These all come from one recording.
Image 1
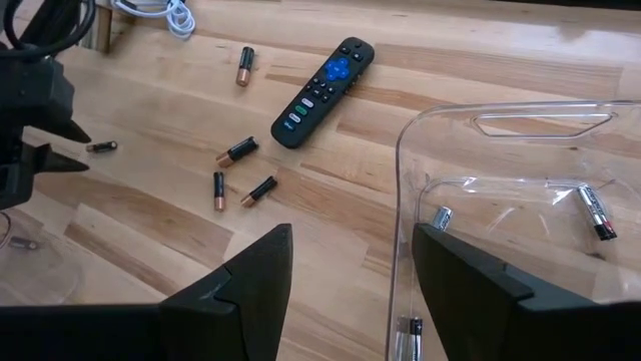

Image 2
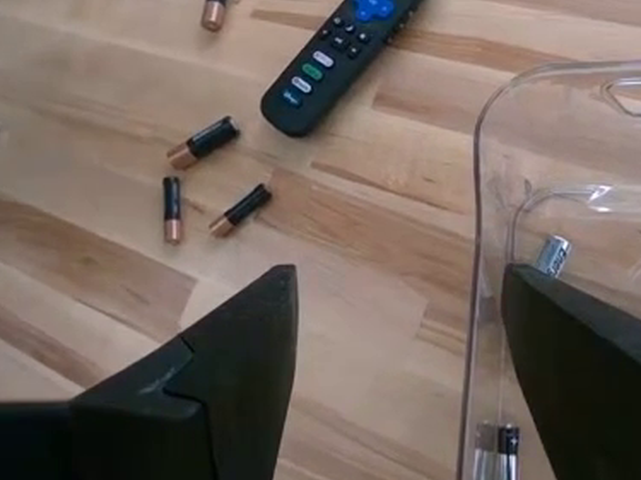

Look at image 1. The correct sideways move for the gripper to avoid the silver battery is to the left.
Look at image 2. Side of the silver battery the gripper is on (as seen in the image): left
